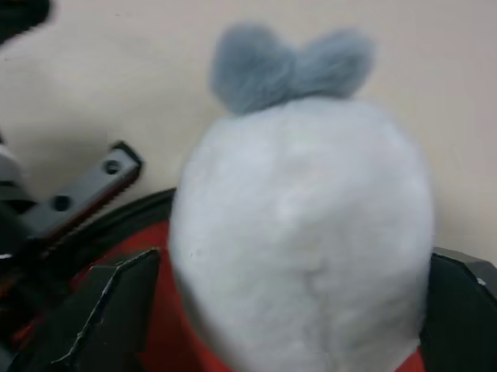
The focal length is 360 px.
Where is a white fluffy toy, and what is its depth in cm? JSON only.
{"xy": [301, 222], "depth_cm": 7.3}
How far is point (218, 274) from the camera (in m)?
0.082
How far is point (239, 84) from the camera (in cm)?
7.9
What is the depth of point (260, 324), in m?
0.080
